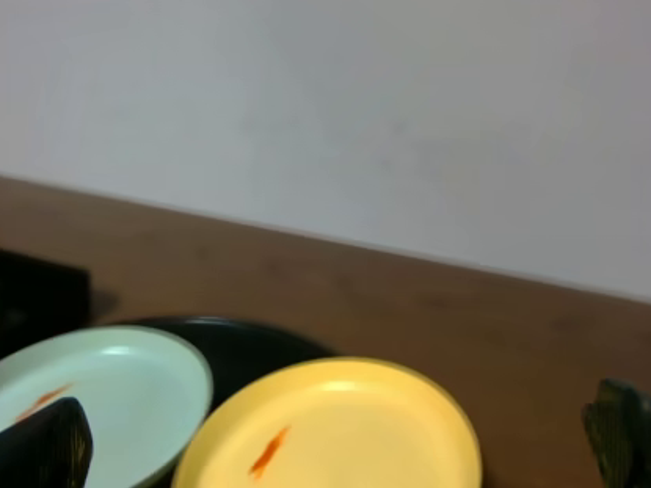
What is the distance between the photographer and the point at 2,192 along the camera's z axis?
2.638 ft

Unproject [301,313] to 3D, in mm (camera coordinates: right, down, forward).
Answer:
(-24, 70, 520)

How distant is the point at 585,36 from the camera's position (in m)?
0.492

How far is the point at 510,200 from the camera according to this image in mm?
579

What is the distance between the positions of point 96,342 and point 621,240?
545 mm

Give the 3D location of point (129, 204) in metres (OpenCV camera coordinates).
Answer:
(-0.299, -0.060, 0.774)

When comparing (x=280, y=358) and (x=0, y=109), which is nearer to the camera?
(x=280, y=358)

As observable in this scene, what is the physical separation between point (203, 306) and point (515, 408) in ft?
1.012

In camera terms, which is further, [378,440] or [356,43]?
[356,43]

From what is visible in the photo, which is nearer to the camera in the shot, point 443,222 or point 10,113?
point 443,222

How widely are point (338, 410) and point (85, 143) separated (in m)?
0.643

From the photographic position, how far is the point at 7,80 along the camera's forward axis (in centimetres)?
81.6

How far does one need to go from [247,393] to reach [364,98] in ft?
1.206

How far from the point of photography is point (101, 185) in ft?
2.683

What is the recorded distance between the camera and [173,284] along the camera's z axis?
561 millimetres

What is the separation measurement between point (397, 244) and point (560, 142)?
0.220 m

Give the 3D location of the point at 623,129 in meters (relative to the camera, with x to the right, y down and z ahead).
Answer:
(0.304, -0.117, 0.516)

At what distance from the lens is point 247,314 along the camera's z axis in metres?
0.513

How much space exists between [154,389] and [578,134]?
18.88 inches

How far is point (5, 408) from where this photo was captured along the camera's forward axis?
0.378 meters

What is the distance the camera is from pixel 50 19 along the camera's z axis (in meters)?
0.728

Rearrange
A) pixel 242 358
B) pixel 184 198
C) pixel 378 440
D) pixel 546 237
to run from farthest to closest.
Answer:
1. pixel 184 198
2. pixel 546 237
3. pixel 242 358
4. pixel 378 440

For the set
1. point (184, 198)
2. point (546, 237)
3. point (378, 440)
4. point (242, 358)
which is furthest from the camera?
point (184, 198)
